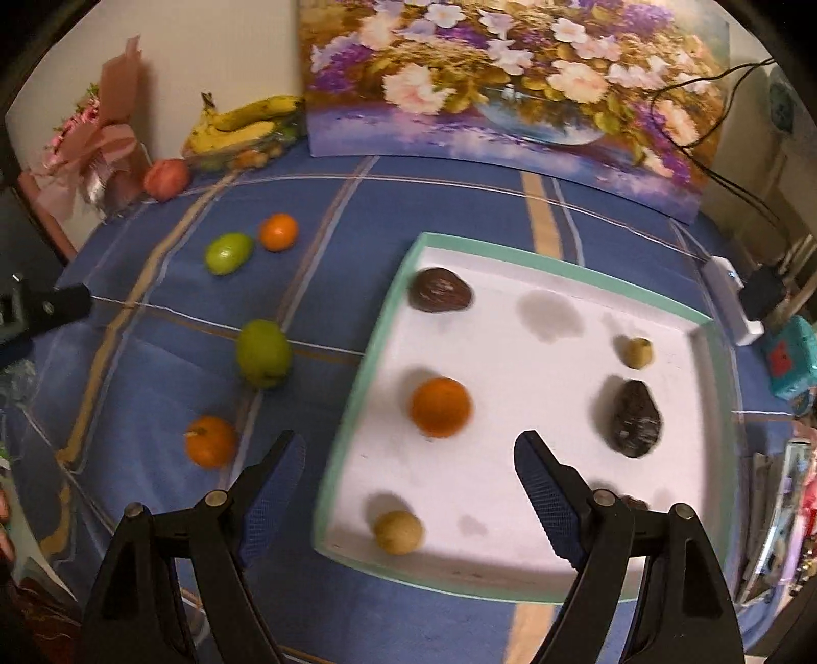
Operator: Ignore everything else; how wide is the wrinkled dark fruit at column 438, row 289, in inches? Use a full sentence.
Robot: The span of the wrinkled dark fruit at column 438, row 289 from edge to edge is 1.7 inches.
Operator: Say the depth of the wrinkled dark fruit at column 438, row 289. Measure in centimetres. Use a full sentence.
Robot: From the viewpoint of this photo, the wrinkled dark fruit at column 438, row 289 is 20.8 centimetres away.
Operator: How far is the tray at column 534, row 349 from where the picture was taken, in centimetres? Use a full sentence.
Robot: The estimated depth of the tray at column 534, row 349 from the camera is 21.4 centimetres.
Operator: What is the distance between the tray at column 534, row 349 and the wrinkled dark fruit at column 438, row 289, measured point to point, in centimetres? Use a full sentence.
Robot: The straight-line distance between the tray at column 534, row 349 and the wrinkled dark fruit at column 438, row 289 is 8.2 centimetres.
